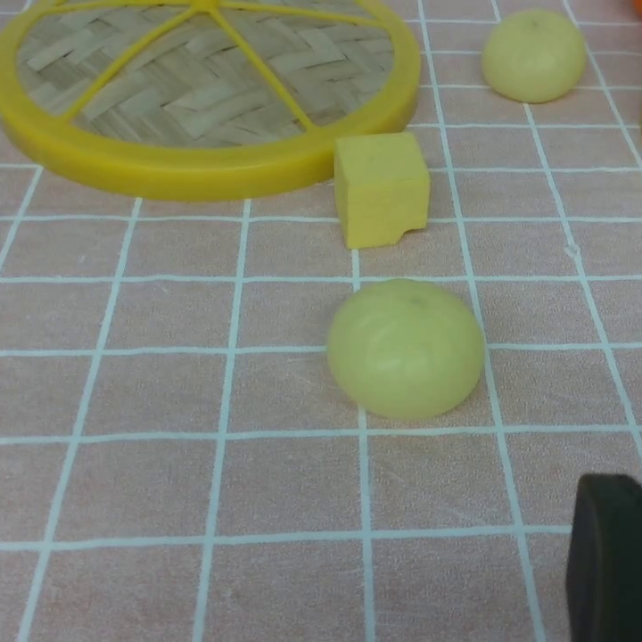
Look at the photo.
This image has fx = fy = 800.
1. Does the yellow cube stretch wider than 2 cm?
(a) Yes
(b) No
(a) Yes
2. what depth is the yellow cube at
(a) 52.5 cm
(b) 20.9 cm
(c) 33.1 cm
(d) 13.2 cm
(c) 33.1 cm
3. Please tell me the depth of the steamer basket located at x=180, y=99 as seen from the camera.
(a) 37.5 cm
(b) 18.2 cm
(a) 37.5 cm
